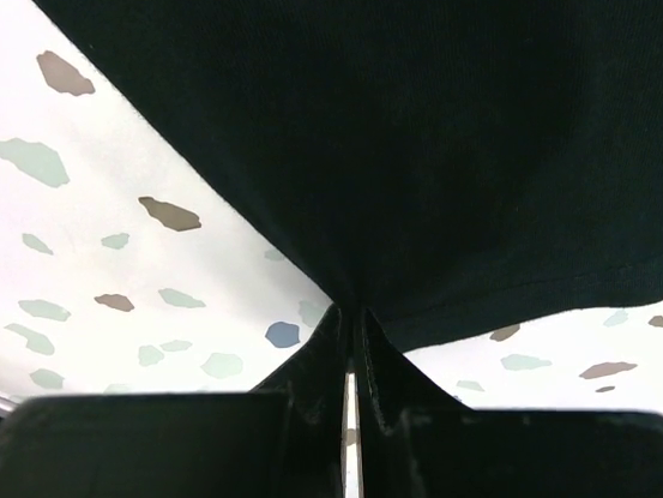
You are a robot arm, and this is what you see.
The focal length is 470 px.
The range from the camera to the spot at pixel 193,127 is 10.3 centimeters.
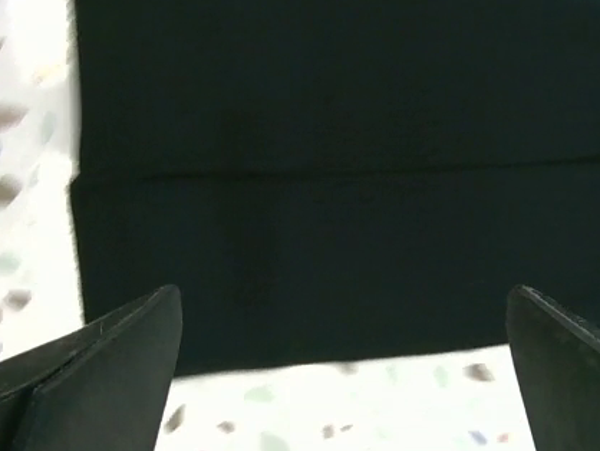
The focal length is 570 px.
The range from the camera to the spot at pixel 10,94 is 32.4 centimeters.
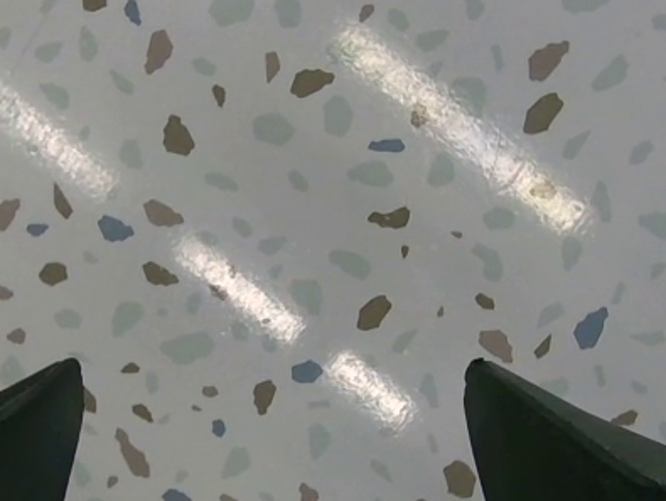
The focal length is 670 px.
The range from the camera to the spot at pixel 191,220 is 32.7 centimeters.
